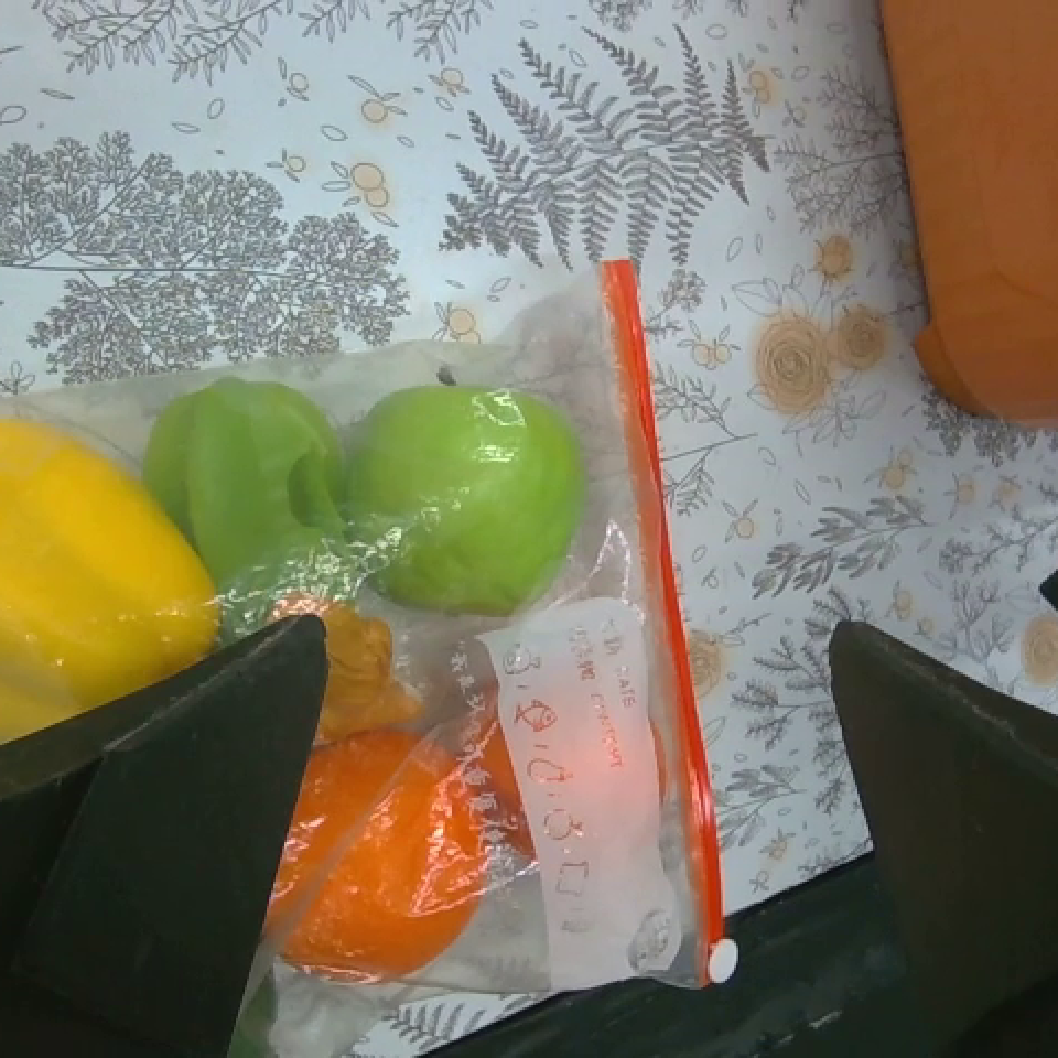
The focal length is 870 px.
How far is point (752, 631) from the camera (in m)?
0.382
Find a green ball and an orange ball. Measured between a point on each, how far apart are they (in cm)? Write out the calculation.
Green ball: pixel (466, 479), depth ≈ 24.7 cm
Orange ball: pixel (384, 794), depth ≈ 24.7 cm
Difference across the image ≈ 9.3 cm
Depth difference = 24.7 - 24.7 = 0.0 cm
Total distance = sqrt(difference across the image^2 + depth difference^2) = sqrt(9.3^2 + 0.0^2) = 9.3 cm
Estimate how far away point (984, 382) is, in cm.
38.8
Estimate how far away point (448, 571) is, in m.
0.251
